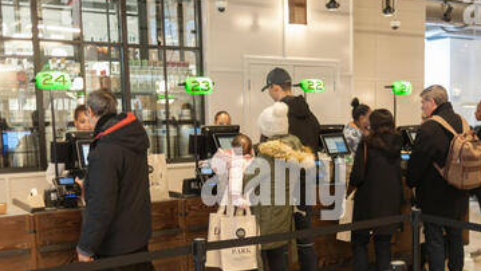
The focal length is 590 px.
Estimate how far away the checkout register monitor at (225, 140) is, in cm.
502.0
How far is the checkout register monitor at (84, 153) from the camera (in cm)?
426.6
